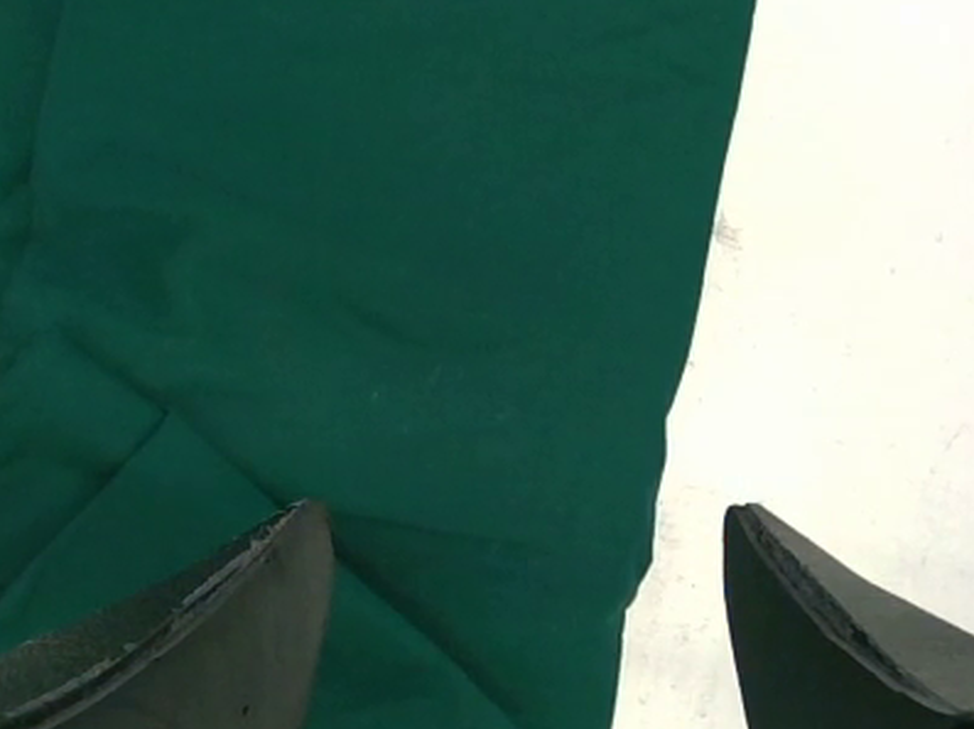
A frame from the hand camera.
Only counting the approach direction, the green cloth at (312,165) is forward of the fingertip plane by 23.6 cm.
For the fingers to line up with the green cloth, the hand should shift 9.8 cm to the left.
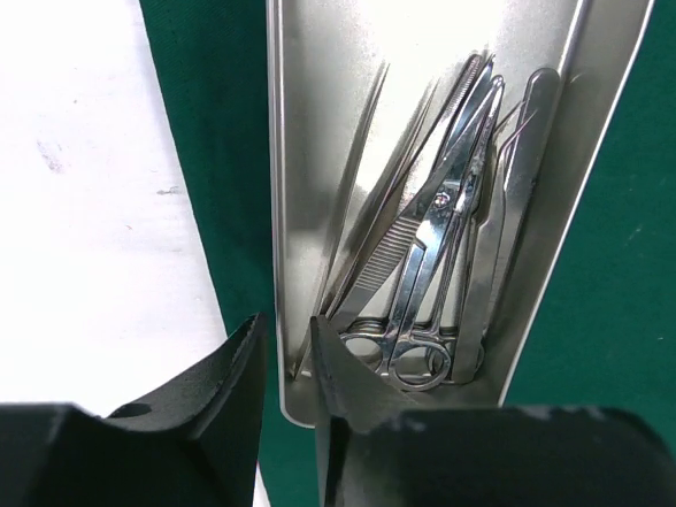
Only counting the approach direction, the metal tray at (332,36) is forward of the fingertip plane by 5.5 cm.
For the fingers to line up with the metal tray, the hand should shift 1.2 cm to the right.
